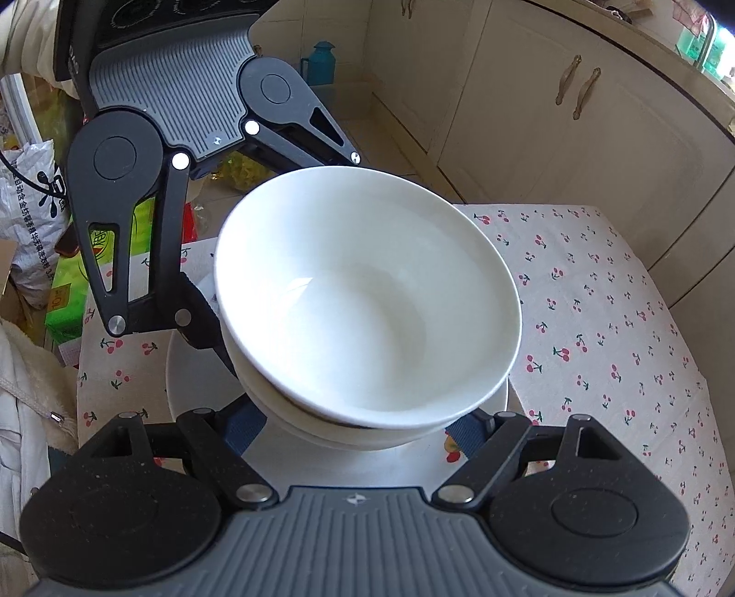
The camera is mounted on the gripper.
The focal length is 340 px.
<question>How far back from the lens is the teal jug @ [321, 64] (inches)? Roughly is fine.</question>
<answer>46</answer>
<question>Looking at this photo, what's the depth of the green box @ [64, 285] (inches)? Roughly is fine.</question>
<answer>18</answer>
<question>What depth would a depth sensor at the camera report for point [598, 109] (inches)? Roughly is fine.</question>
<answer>18</answer>
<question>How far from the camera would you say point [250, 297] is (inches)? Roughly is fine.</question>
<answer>5</answer>
